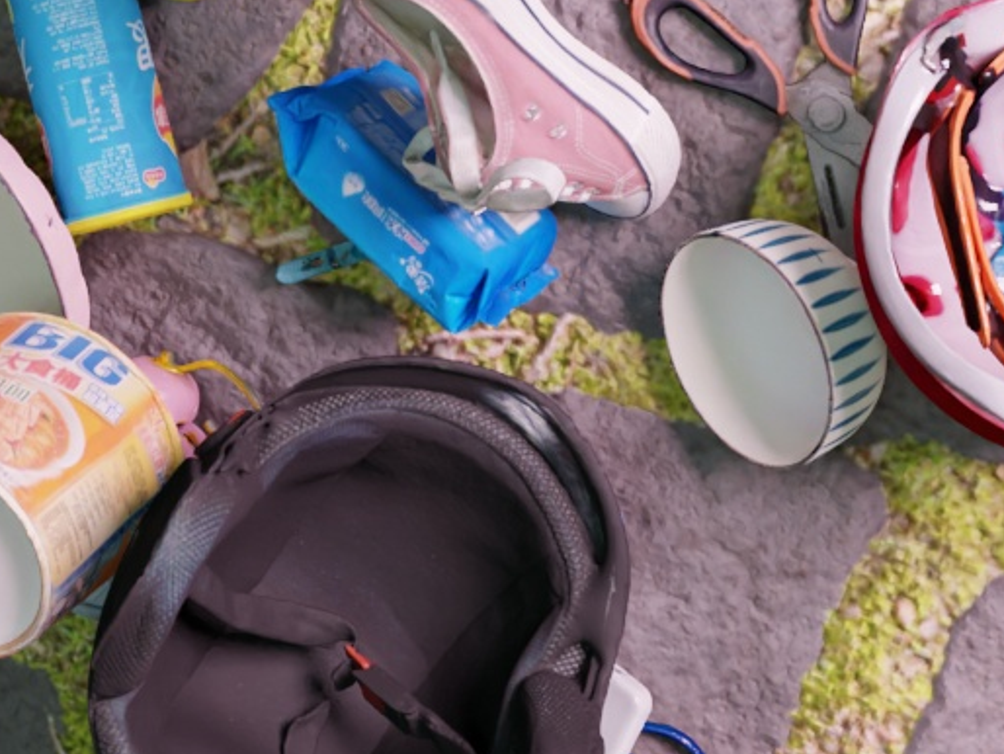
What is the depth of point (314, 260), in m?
0.938
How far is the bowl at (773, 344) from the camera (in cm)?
84.0
